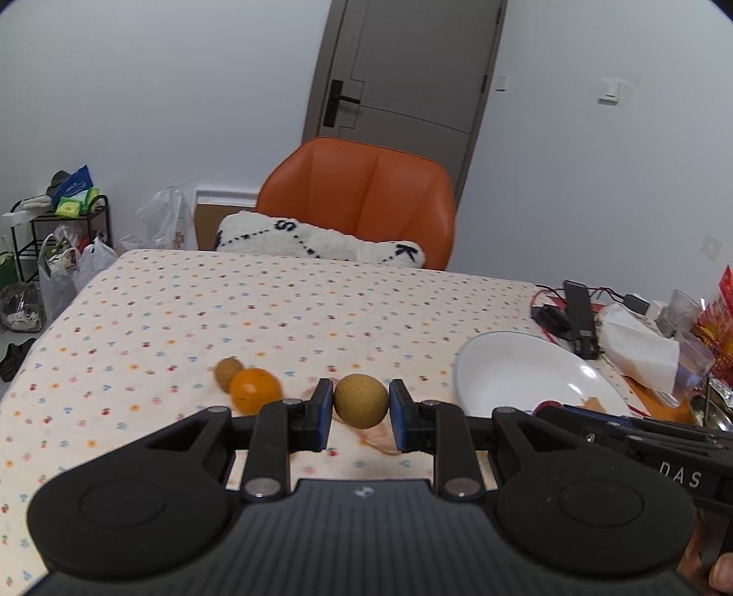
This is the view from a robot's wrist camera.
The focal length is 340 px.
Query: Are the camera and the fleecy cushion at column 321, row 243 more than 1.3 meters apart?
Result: No
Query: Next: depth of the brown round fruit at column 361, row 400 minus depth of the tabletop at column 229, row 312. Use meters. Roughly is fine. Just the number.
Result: -0.20
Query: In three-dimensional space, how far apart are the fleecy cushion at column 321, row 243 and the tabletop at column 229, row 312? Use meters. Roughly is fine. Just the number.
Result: 0.42
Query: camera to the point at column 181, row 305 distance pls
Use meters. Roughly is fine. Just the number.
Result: 0.34
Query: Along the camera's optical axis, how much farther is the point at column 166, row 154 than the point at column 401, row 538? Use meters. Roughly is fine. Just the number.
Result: 1.29
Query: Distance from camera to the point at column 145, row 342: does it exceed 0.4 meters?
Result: No
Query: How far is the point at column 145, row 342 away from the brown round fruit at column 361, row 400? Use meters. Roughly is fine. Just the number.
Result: 0.24
